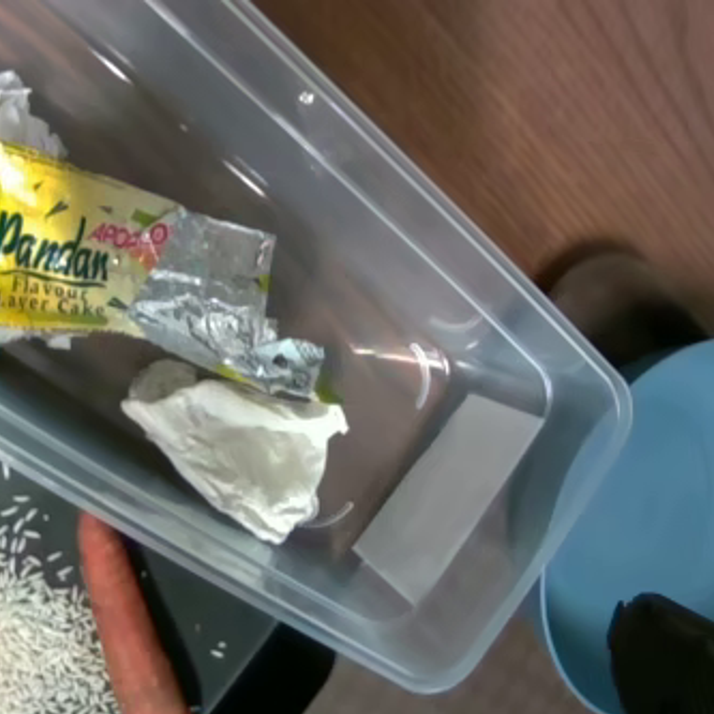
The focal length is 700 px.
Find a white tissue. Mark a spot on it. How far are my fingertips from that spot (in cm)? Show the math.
Where the fingertips would meet: pixel (274, 634), depth ≈ 9.5 cm
White tissue: pixel (241, 438), depth ≈ 26.2 cm
Ahead = object depth - fingertip depth = 26.2 - 9.5 = 16.7 cm
Right of the fingertips ≈ -1.4 cm
Down from the fingertips ≈ -1.5 cm
Straight-line distance = √(ahead² + right² + down²) = √(16.7² + (-1.4)² + (-1.5)²) = 16.8 cm
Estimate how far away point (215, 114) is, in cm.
27.2
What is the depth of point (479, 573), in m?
0.263
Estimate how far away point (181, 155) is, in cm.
27.6
